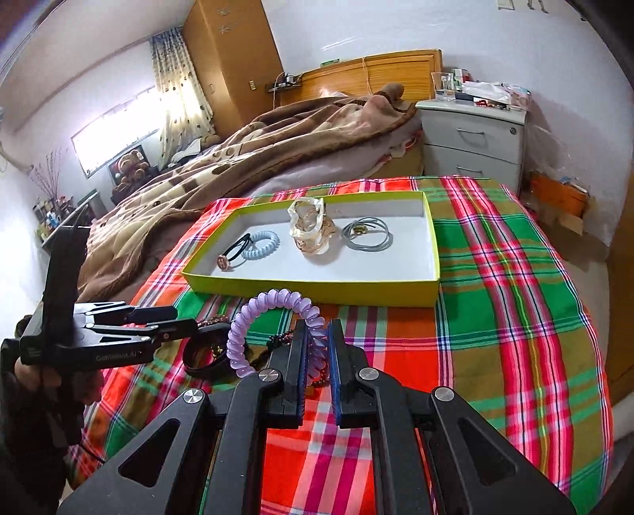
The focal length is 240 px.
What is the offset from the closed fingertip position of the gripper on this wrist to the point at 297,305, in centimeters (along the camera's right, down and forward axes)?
(-1.1, -1.5, 0.1)

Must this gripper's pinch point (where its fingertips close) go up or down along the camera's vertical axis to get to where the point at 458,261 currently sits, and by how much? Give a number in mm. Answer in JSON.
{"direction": "up", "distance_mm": 42}

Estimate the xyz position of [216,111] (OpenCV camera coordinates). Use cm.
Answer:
(-97.9, -153.3, 191.1)

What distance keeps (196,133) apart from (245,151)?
1.684 metres

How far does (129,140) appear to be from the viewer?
1.715 m

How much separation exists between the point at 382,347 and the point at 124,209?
1518mm

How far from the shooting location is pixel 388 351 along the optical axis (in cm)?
17.2

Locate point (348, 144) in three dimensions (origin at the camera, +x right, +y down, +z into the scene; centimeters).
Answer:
(9.4, -34.5, 62.5)

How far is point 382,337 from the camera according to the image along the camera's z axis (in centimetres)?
18.3

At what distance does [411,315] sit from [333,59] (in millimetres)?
1817

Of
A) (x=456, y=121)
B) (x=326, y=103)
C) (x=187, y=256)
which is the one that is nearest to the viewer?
(x=187, y=256)

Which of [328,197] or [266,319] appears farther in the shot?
[328,197]

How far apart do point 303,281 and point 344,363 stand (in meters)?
0.124

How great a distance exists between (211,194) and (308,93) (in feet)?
4.862

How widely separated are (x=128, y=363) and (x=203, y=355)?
3.45 inches

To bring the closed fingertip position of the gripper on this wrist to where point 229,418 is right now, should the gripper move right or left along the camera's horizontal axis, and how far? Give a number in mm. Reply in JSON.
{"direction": "left", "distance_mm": 24}

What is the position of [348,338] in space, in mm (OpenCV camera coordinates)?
(26, 58, 190)

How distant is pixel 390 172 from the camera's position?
2.536 feet

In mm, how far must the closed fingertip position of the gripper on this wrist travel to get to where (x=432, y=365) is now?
94

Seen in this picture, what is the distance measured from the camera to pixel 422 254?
23.3cm

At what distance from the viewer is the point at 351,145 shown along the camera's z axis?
2.065 ft

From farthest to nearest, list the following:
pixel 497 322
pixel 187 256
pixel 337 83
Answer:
pixel 337 83, pixel 187 256, pixel 497 322

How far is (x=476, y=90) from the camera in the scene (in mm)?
592

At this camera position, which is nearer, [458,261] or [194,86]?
[458,261]

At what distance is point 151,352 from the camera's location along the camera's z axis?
0.464 feet

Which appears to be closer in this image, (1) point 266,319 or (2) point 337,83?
(1) point 266,319

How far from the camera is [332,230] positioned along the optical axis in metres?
0.285
